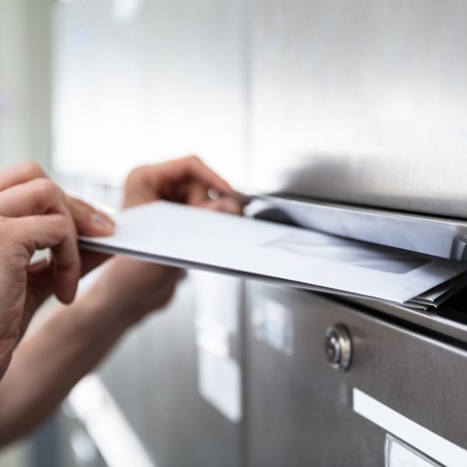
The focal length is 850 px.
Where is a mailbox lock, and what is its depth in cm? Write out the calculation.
Location: (338, 347)
Edges: (336, 324), (340, 369)
Size in pixels = sqrt((340 - 336)^2 + (369 - 324)^2) = 45 px
Real size ≈ 2.1 cm
Distance = focal length * real size / size in pixels = 850 * 2.1 / 45 = 39.7 cm
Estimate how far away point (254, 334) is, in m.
0.506
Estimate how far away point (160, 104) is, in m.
0.597
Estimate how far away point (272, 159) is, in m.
0.454
